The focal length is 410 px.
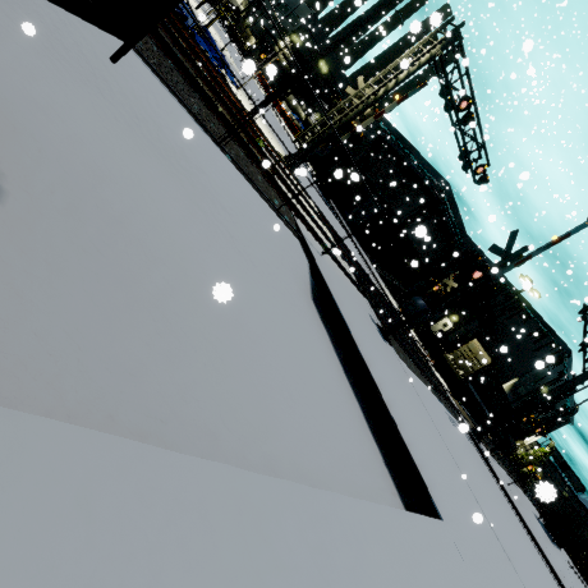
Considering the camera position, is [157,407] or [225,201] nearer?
[157,407]

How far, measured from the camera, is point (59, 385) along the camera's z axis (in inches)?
89.4

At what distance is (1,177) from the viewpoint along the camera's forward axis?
116 inches

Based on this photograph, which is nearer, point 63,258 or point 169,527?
point 169,527

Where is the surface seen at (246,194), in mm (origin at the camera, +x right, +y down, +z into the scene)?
(-900, -1885, 8090)

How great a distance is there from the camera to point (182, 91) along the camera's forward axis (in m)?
7.96

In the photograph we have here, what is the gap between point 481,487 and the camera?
48.7 feet

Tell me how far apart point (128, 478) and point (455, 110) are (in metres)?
21.4

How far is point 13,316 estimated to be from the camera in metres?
2.30

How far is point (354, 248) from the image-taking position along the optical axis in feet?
118

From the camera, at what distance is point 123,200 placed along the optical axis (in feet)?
14.0

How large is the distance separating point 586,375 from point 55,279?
96.1 feet

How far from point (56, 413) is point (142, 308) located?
4.36 feet

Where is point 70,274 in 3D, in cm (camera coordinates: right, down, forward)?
(-152, -13, 291)

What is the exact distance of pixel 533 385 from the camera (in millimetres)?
61693

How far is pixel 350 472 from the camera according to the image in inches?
201

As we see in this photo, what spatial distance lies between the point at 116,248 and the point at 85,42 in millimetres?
3615

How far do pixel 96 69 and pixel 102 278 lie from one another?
12.6 ft

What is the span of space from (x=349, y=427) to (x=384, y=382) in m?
2.30

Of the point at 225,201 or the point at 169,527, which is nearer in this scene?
the point at 169,527

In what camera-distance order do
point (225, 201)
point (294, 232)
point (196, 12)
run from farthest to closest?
point (196, 12)
point (294, 232)
point (225, 201)

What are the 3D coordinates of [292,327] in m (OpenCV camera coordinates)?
(-0.01, 0.57, 6.64)

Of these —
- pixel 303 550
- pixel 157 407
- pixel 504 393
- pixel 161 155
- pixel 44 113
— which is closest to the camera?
pixel 303 550
